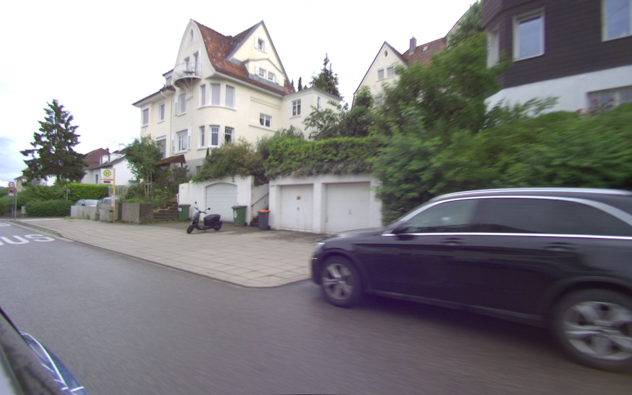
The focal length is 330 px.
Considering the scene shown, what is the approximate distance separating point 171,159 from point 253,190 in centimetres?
917

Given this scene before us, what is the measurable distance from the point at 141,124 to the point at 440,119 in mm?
30402

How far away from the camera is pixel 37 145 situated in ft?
135

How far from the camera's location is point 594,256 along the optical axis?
2.93 meters

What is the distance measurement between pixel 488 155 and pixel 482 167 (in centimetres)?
74

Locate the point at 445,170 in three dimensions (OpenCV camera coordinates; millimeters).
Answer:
(3219, -608, 7857)

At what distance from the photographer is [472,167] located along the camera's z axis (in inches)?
280

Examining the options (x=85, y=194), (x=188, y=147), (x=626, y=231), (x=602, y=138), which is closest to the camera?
(x=626, y=231)

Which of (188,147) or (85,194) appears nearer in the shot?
(188,147)

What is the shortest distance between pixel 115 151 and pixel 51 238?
164 feet

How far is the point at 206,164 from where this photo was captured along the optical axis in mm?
20629

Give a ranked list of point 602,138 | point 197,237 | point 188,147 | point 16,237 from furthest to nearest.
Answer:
point 188,147, point 16,237, point 197,237, point 602,138

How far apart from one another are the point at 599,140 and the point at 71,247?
45.7 feet

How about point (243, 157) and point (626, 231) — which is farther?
point (243, 157)

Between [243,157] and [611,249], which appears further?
[243,157]

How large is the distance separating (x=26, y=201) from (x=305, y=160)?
38.3 m

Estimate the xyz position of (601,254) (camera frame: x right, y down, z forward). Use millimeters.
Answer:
(2541, 494, 2870)

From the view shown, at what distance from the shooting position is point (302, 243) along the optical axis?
10.7 metres

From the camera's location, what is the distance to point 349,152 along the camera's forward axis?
1320 cm

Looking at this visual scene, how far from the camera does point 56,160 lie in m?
41.9

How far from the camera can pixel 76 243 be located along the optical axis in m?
11.8

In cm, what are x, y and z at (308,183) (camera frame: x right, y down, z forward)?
(-12, -59, 1505)

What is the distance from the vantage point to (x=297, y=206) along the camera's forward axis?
50.7ft
